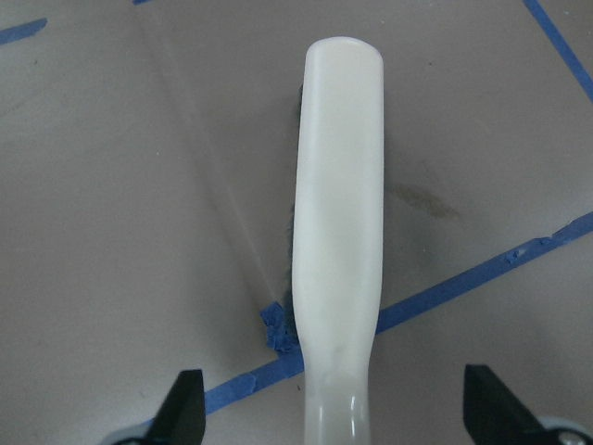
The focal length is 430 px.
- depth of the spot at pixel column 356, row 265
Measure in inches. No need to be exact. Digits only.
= 7
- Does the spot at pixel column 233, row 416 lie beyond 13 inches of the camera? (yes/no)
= no
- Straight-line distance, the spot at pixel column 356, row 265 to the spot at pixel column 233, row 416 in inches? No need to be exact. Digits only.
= 4
